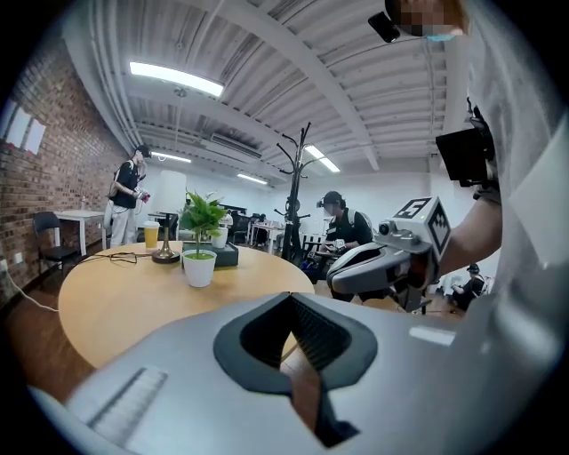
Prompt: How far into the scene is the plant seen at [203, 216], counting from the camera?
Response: Approximately 34.7 centimeters.

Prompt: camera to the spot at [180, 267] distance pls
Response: Roughly 46.4 centimeters.

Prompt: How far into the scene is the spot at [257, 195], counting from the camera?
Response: About 578.4 centimeters.

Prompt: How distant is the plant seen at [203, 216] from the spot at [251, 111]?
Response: I get 287.0 centimeters.

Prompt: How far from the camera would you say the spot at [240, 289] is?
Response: Roughly 42.5 centimeters.

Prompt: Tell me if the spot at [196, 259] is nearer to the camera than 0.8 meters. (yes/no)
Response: Yes

